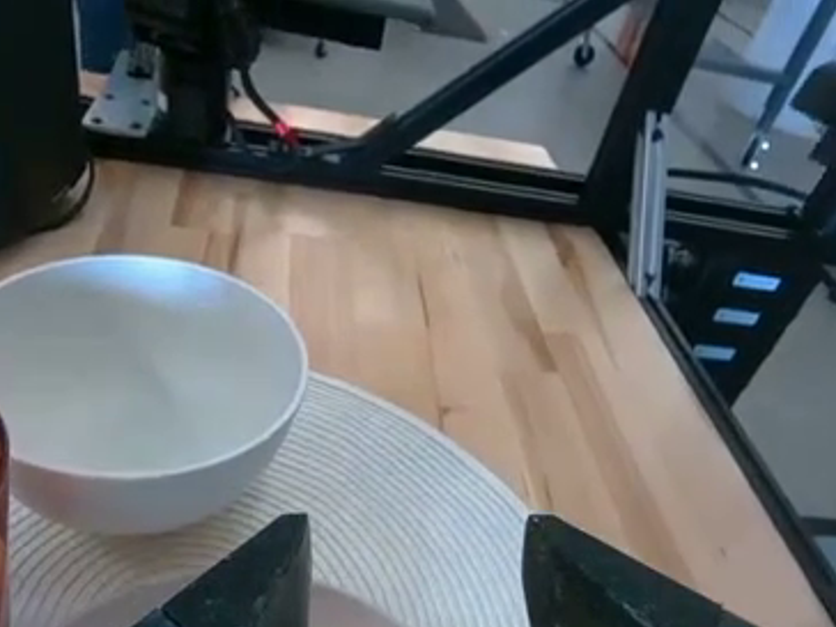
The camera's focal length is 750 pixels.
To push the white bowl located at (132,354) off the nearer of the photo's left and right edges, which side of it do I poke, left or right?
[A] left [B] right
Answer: B
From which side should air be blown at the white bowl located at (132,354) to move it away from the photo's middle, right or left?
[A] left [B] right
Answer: B
